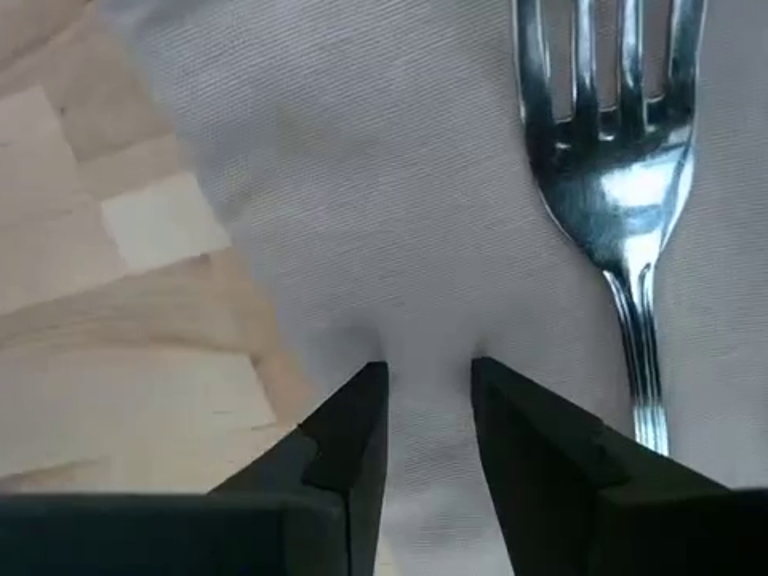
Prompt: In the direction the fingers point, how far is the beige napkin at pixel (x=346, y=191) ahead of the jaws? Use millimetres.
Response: 10 mm in the pointing direction.

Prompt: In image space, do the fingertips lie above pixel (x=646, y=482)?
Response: Yes.

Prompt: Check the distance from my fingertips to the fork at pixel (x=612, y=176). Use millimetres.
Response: It's 54 mm.

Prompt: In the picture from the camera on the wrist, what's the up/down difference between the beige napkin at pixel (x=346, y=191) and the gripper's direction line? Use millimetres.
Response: Nudge it 39 mm up.

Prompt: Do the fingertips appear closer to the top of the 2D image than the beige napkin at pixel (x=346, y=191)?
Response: No.

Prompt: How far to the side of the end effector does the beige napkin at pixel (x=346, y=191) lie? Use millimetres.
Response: 18 mm left or so.

